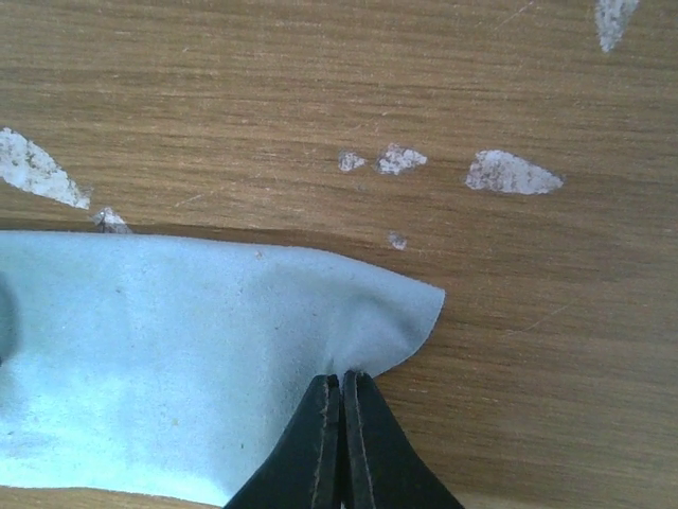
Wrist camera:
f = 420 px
(1) What is the depth value of the point at <325, 290>? A rough figure will do.
Solution: 9 cm.
(2) Let me know the depth of the point at <540, 414>. A rough figure will do.
Solution: 9 cm.
(3) In this image, which is closer: the point at <481, 67> or the point at <95, 362>?
Solution: The point at <481, 67>.
(4) Depth estimate for the point at <173, 220>, please. A rough figure will do.
Solution: 10 cm.
(5) Length of the straight line joining the point at <173, 220> and the point at <325, 290>? A rough figure will do.
Solution: 4 cm.
(6) How far away does the point at <618, 156> sit from the point where this was shot? A rough figure will do.
Solution: 8 cm.
